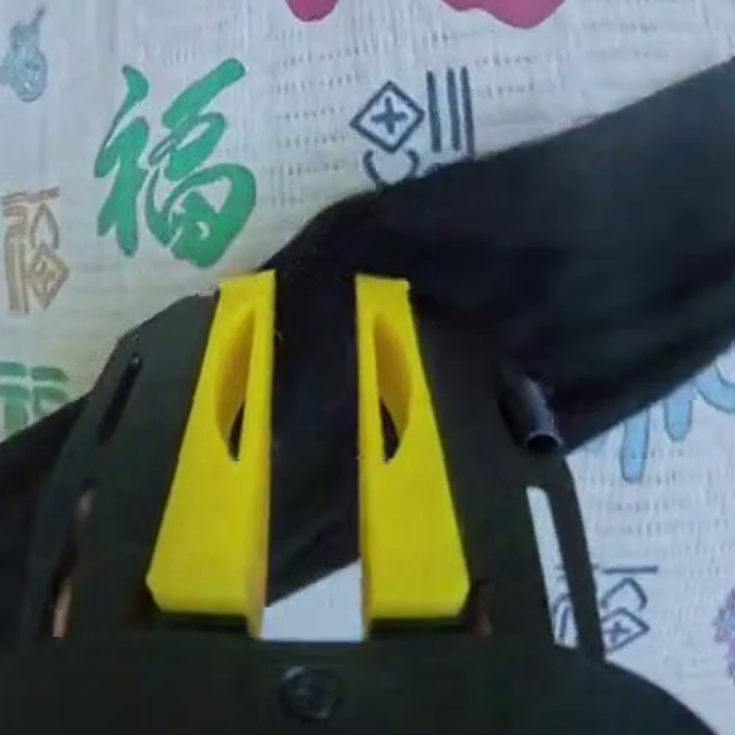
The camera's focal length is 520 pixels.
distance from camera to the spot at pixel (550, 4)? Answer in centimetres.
19.5 centimetres
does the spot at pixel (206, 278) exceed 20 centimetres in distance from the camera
yep
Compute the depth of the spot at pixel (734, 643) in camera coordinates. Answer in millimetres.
244 millimetres
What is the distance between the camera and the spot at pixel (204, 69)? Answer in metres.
0.240 metres
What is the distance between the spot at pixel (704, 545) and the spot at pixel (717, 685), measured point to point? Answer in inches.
4.5 inches
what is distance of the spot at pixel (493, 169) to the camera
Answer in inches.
8.6 inches
